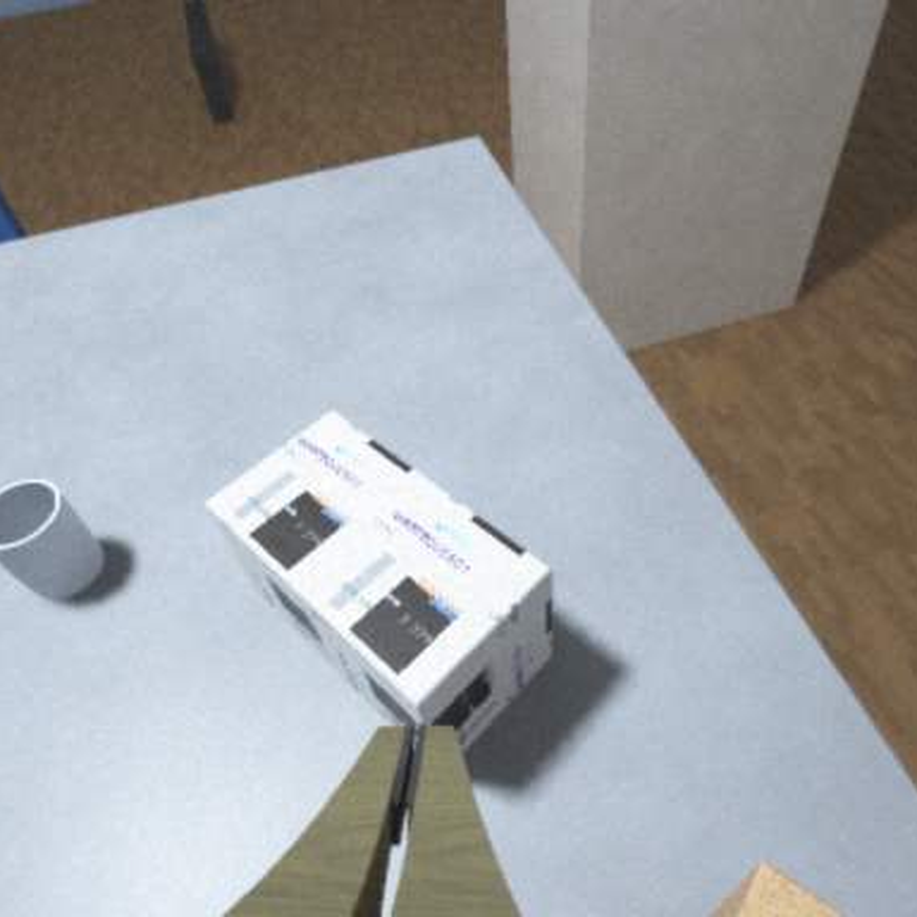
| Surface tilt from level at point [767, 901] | 0° |
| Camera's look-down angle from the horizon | 49° |
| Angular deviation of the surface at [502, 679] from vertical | 0° |
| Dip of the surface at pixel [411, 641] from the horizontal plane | 0° |
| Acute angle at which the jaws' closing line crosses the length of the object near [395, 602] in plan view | 44° |
